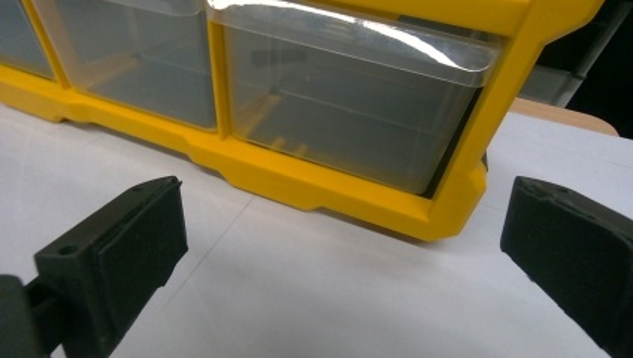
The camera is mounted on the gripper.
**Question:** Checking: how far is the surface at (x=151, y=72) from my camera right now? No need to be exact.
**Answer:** 7 inches

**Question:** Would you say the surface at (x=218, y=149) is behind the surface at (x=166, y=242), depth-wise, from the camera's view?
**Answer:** yes

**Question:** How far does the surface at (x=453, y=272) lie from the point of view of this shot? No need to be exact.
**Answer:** 7 inches

